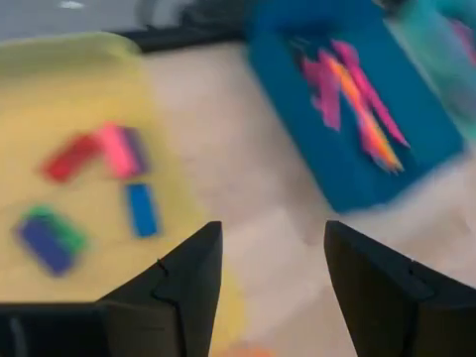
fingertip-to-red block eraser located at [61, 167] distance ... 231mm
lateral correction for the pink block eraser located at [121, 163] ... left
side shift to align with the purple eraser located at [132, 137] ... 118mm left
the shallow yellow plastic bin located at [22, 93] left/right from fingers ... 207mm left
